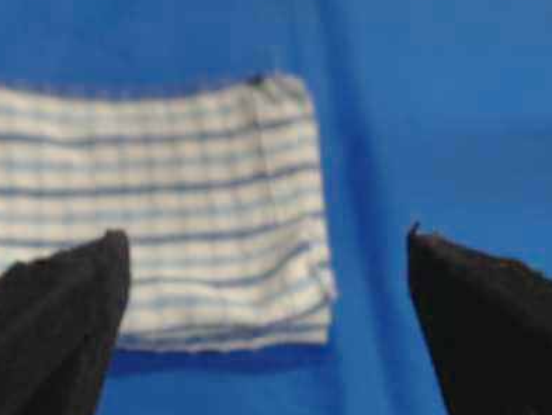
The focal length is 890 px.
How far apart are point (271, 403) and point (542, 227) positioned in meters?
0.158

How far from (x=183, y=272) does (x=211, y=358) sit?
4.0 cm

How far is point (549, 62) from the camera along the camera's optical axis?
489 millimetres

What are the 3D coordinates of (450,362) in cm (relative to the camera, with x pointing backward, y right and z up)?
(-14.2, 2.7, -2.4)

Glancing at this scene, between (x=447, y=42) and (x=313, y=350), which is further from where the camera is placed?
(x=447, y=42)

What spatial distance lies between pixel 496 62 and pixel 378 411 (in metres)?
0.210

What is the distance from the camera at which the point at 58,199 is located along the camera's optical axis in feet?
1.369

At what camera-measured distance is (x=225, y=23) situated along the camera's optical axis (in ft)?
1.618

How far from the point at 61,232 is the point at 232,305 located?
3.55 inches

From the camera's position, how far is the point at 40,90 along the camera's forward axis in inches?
17.46

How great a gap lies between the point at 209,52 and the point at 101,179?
0.334 feet

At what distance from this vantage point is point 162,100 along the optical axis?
0.453 m

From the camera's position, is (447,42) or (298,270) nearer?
(298,270)

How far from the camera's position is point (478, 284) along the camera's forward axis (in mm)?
124

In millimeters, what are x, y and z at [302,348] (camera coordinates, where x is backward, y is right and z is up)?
(-392, 12, -62)

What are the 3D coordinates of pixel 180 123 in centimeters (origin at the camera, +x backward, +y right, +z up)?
(-44.3, -4.7, 4.2)

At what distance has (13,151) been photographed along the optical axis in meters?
0.422

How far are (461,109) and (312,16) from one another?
3.87 inches

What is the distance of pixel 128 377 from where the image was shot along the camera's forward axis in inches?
15.00

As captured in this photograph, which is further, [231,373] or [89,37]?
[89,37]

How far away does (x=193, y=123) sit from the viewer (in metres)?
0.443
